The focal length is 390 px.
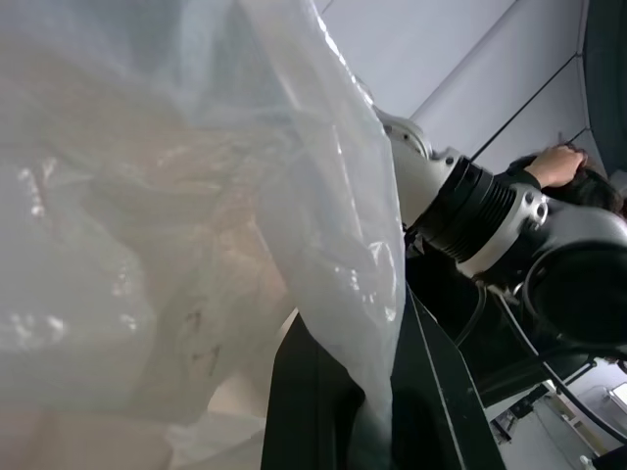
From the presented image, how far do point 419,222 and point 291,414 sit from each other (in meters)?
0.199

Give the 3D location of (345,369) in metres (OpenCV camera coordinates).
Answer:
(0.005, 0.022, 0.064)

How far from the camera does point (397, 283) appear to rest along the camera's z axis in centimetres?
6.8

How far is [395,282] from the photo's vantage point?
6.8 cm

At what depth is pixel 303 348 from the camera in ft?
0.226

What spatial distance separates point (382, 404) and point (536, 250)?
198mm

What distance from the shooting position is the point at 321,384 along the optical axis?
0.205 feet

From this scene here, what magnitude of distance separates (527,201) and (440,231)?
5.2 centimetres

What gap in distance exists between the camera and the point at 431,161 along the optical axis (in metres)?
0.227

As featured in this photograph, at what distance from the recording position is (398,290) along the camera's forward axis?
6.8 cm

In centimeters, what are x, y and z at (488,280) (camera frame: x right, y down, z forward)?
(10.9, 2.7, 24.1)

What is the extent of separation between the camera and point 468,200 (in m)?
0.226

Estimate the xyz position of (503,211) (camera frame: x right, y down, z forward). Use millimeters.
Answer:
(110, -15, 224)

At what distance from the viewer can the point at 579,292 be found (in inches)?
8.08

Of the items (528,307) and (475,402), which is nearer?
(475,402)

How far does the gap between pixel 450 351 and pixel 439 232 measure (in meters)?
0.181

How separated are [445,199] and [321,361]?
184mm

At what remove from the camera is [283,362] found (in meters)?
0.068

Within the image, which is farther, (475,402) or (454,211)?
(454,211)
